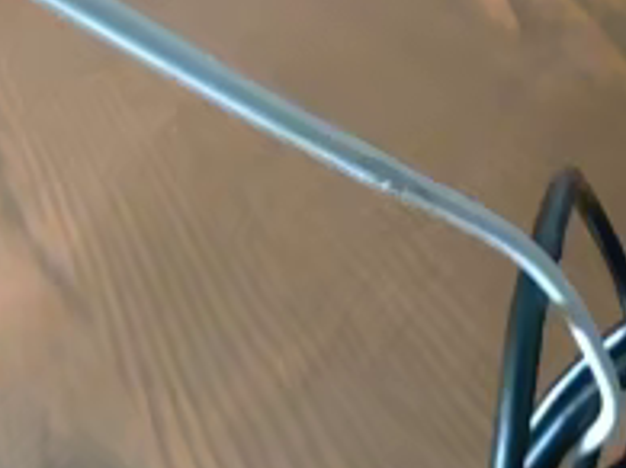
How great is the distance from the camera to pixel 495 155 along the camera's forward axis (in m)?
0.313

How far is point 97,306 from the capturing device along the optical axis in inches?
16.78

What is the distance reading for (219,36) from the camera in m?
0.483

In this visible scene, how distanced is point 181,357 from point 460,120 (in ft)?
0.411

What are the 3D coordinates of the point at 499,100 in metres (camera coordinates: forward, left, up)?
(0.327, -0.059, 0.041)

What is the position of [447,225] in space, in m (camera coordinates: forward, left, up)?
(0.310, -0.041, 0.002)

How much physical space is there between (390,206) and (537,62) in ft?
0.211

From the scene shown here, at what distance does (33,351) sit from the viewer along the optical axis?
0.441 m

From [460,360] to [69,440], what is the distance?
172 mm

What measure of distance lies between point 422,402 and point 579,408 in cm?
10.4

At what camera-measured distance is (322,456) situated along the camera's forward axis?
29.2 cm

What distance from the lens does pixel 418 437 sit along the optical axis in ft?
0.892

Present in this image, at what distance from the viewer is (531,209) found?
28.9 centimetres

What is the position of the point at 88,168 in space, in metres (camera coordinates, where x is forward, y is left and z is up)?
(0.502, 0.099, 0.028)

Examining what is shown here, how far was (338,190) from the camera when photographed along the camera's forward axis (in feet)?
1.176

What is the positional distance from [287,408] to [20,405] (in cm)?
15.3

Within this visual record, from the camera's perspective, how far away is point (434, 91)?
1.153 feet

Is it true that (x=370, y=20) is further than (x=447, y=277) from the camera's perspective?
Yes

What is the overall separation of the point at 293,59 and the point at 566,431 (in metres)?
0.276
